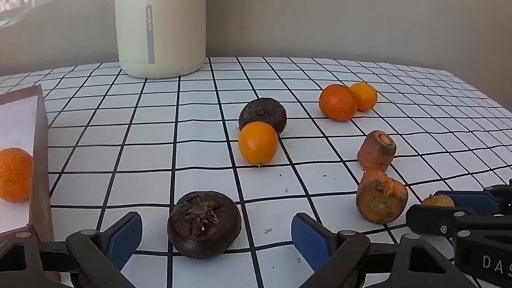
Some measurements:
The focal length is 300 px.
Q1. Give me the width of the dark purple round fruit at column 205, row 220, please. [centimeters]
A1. 4.1 cm

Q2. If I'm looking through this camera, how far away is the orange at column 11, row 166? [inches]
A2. 6.6 in

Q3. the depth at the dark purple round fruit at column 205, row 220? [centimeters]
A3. 15.0 cm

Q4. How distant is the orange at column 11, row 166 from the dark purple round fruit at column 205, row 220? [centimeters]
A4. 13.7 cm

